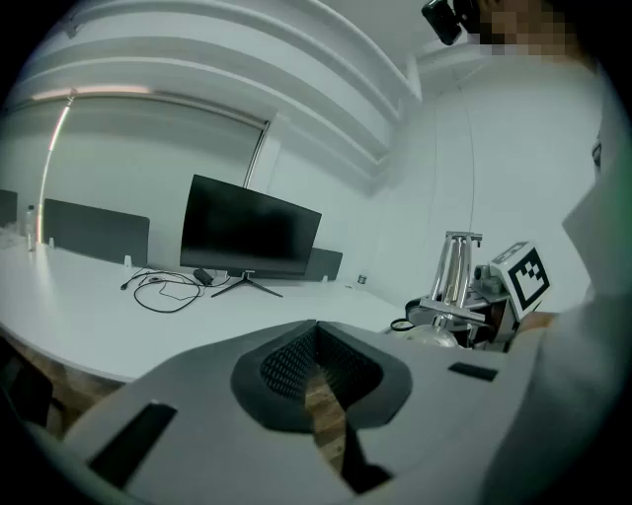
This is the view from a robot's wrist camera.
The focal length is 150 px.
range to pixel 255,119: 76 cm.
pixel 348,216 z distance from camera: 114 cm.
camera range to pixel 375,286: 115 cm.
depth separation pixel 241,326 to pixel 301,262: 36 cm.
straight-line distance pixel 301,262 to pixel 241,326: 44 cm.
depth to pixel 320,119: 84 cm.
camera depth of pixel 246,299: 59 cm.
